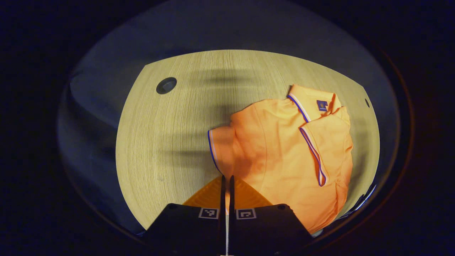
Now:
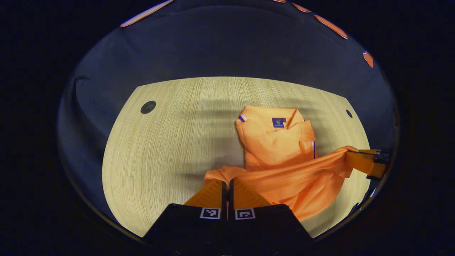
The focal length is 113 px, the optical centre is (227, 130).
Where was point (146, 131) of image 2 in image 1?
[171, 115]
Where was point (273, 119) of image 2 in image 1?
[318, 102]
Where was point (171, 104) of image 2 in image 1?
[200, 79]
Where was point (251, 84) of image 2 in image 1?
[286, 61]
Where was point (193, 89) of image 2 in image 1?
[223, 62]
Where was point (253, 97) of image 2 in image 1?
[294, 76]
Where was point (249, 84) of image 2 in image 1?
[284, 61]
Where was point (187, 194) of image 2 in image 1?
hidden
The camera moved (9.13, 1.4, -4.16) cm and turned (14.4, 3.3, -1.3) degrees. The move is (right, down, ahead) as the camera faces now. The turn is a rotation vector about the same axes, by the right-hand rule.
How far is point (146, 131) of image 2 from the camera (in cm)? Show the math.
Match in image 1: (171, 115)
Lens distortion: too large to triangulate
Depth by eye ≈ 25.5 cm
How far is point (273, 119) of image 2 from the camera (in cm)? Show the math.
Match in image 1: (318, 102)
Lens distortion: too large to triangulate
Depth by eye ≈ 27.1 cm
